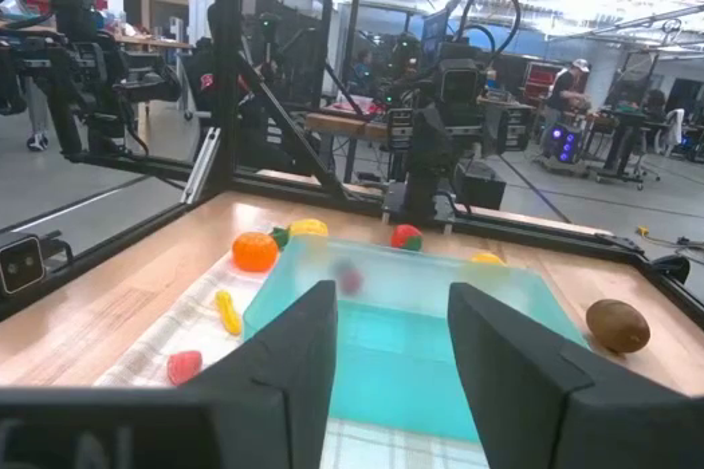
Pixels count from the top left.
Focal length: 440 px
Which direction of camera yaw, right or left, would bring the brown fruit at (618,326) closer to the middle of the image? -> right
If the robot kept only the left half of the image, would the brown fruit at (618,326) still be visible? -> no
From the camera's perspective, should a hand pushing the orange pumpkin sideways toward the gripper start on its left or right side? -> left
